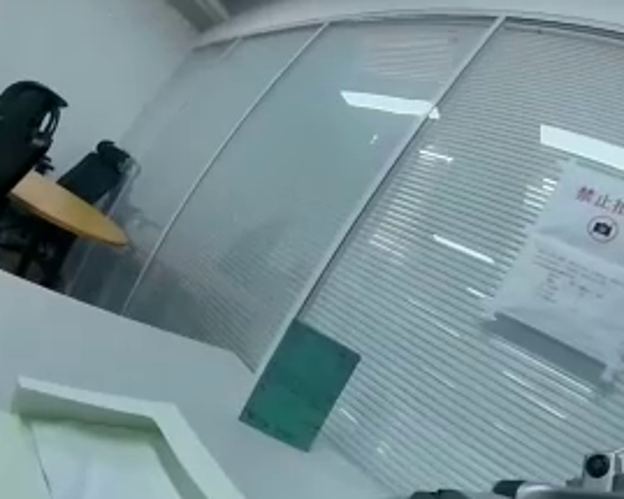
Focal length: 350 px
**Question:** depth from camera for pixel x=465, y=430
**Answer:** 0.657 meters

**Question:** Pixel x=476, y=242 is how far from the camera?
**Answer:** 0.851 meters

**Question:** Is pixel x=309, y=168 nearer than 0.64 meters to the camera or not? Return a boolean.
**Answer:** false

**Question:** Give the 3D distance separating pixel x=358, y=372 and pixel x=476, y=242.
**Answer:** 0.468 meters

